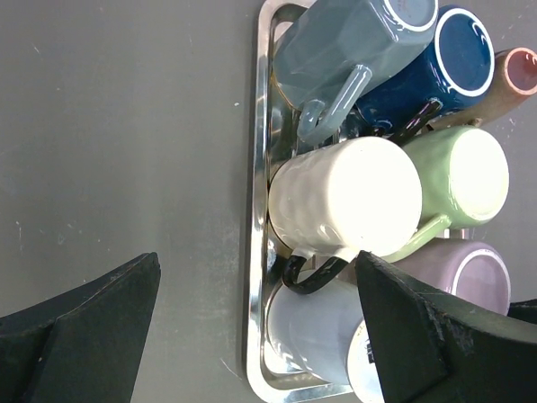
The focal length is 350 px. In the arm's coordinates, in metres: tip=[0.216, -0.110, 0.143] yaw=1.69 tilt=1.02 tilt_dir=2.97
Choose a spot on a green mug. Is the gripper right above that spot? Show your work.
Green mug: pixel (460, 161)
Where the gripper would land: (186, 255)
Error right in the picture ≈ 0.185 m
Error up in the picture ≈ 0.070 m
Picture right, in the arm's axes = (cos(yaw), sin(yaw)) = (cos(1.69), sin(1.69)) = (-0.119, 0.993)
Picture up, in the arm's axes = (-sin(yaw), cos(yaw)) = (-0.993, -0.119)
Move = error right * picture right + error up * picture up = 0.185 * (-0.119, 0.993) + 0.070 * (-0.993, -0.119) = (-0.092, 0.175) m
New position = tip + move = (0.216, -0.110) + (-0.092, 0.175) = (0.124, 0.065) m
Length of the move = sqrt((-0.092)^2 + 0.175^2) = 0.198 m
Lined up (within 0.02 m)? 0.198 >= 0.02, so no
